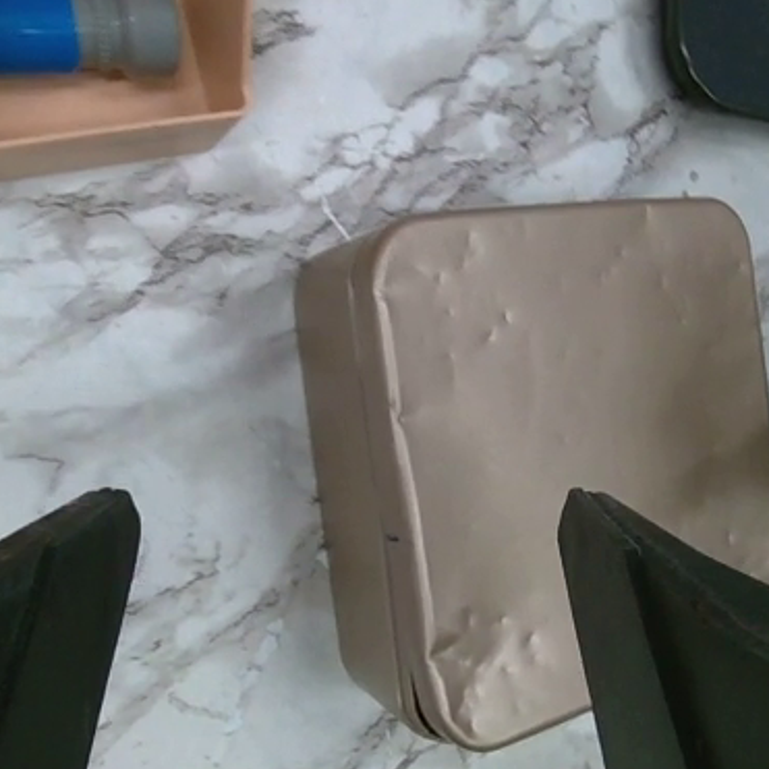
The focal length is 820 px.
How far must I push the gripper forward so the fingertips line up with the blue-capped tube seen at [69, 25] (centimeters)?

Approx. 17.6 cm.

What's the approach-axis offset to the tin seen at [564, 440] from the fingertips (centimeters)?

Approx. 9.7 cm.

How far should you strafe to line up with the blue-capped tube seen at [69, 25] (centimeters)?

9.3 cm to the left.

Would you say the tin seen at [564, 440] is left or right of the gripper?

Right.

